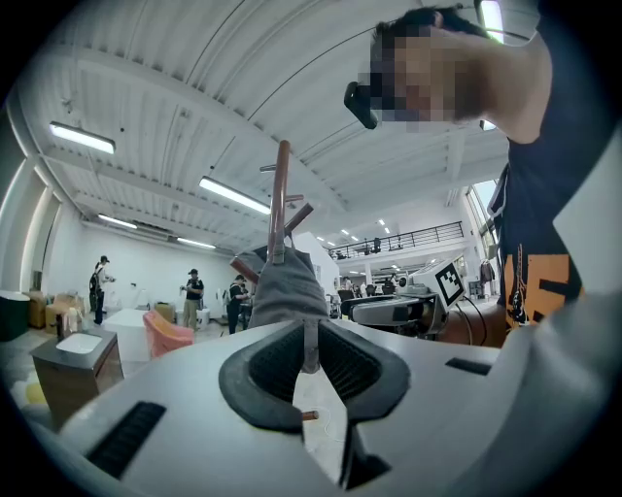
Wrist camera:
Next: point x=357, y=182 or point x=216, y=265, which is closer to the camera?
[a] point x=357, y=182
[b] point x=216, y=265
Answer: [a]
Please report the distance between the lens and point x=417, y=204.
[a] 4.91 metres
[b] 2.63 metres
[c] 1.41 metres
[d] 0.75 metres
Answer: [b]
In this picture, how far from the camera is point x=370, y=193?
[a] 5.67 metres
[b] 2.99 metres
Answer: [b]
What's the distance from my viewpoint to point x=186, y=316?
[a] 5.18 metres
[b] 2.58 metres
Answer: [b]
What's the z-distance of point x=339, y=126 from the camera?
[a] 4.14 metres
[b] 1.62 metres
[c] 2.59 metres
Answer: [b]
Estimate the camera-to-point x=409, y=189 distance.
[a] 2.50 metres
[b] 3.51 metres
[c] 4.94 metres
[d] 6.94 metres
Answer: [a]
